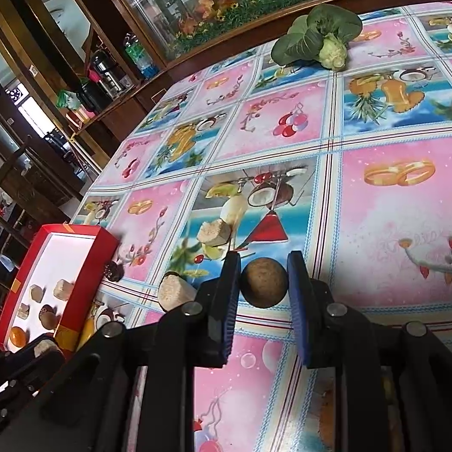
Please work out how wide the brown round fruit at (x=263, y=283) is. approximately 0.9 in
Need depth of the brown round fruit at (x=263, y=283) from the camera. approximately 4.4 in
